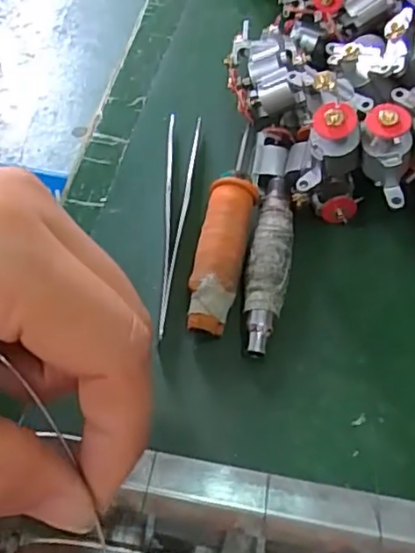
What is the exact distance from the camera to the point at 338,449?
214 mm

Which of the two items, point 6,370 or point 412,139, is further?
point 412,139

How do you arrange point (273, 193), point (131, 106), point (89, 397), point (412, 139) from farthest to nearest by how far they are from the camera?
1. point (131, 106)
2. point (273, 193)
3. point (412, 139)
4. point (89, 397)

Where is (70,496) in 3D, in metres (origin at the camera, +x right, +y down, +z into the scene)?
(-0.030, 0.048, 0.142)

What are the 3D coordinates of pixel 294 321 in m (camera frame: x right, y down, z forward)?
(0.031, 0.016, 0.231)

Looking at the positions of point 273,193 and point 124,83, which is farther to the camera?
point 124,83

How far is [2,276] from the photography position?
0.392 ft

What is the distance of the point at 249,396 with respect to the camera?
8.72 inches

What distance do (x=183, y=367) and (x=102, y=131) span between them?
11.8 cm

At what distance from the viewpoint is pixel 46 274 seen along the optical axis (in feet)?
0.404

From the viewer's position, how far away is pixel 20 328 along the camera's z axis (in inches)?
4.93

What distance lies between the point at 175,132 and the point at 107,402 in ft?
0.553

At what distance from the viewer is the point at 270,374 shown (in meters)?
0.224

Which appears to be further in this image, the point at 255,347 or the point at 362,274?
the point at 362,274

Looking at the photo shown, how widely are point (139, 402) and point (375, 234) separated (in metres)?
0.157

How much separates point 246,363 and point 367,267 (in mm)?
67

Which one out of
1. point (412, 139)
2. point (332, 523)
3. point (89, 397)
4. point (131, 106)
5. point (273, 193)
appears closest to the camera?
point (89, 397)

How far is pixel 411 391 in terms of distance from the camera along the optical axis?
227mm

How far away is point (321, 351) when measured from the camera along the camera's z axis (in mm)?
229

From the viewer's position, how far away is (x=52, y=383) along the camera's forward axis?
0.482ft

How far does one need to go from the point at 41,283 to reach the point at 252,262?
12.0 cm

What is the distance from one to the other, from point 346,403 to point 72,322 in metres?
0.126

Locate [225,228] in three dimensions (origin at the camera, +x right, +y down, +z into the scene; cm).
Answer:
(0.6, -1.8, 22.9)
